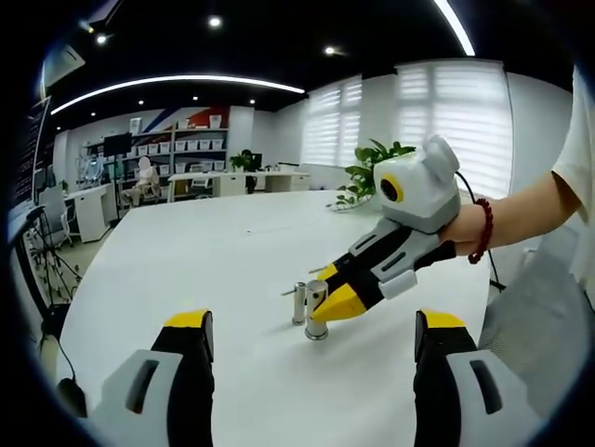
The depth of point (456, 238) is 151 millimetres.
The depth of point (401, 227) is 182 millimetres.
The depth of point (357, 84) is 2800 millimetres.
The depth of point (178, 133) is 3675 millimetres.
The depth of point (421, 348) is 71 millimetres.
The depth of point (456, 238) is 151 millimetres.
